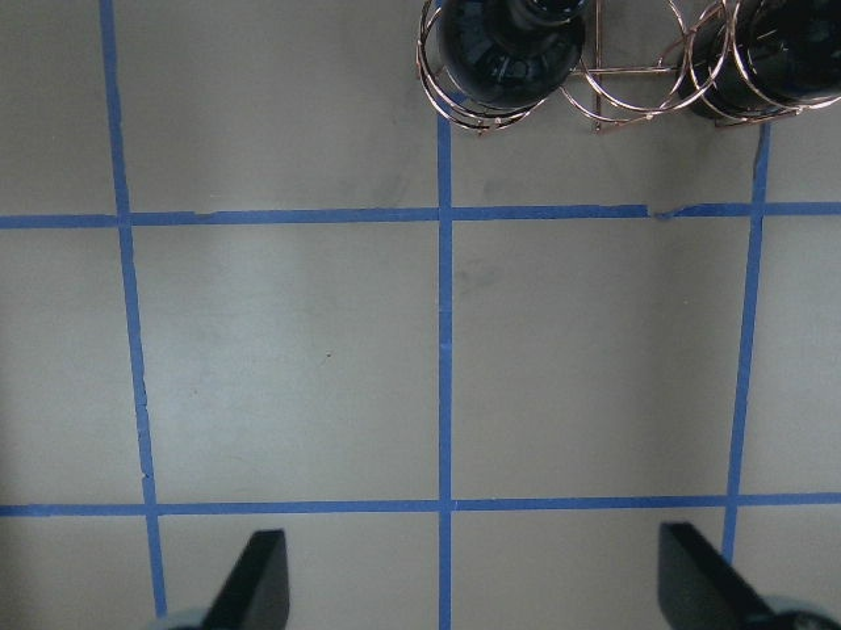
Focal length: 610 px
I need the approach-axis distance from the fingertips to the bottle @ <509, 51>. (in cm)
13 centimetres
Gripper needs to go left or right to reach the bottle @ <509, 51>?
Right
